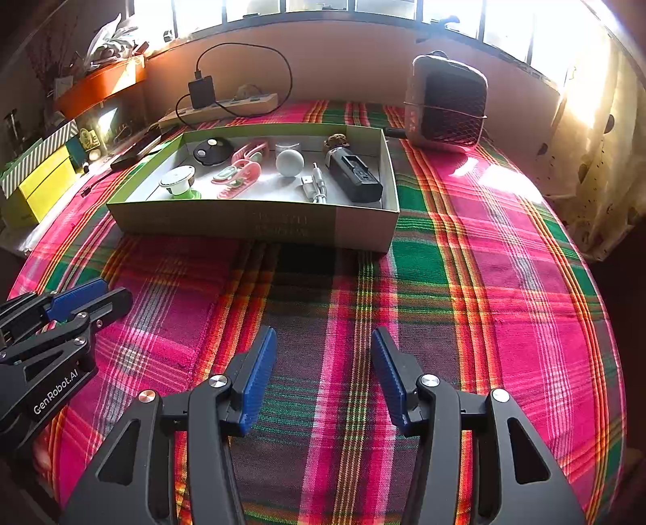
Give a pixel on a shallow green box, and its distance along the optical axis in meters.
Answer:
(259, 219), 0.153 meters

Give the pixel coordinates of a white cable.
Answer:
(315,185)

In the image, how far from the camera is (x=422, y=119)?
0.246 m

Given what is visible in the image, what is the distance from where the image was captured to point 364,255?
16.2 cm

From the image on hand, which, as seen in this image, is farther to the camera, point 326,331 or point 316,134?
point 316,134

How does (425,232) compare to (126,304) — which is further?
(425,232)

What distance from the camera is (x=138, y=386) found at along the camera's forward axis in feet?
0.336

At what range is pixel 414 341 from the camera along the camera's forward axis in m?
0.125

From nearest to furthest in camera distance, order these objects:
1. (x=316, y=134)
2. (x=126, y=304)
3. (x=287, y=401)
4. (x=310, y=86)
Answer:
(x=287, y=401)
(x=126, y=304)
(x=316, y=134)
(x=310, y=86)

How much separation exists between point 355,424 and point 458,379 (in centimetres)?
6.0

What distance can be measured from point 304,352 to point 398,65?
1.790 feet

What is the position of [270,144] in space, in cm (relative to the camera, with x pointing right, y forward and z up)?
(-5.7, 24.9, 14.2)

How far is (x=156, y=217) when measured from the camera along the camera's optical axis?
0.524 ft

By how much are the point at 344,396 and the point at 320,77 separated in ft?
1.828

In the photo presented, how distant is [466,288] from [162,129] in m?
0.558

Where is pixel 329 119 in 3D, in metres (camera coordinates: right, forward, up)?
(0.013, 0.346, 0.242)

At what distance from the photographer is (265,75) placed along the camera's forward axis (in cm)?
41.0

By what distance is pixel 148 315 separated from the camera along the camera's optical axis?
0.132m

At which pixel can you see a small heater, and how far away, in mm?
(446,102), 223 mm

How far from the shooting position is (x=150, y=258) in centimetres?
16.1
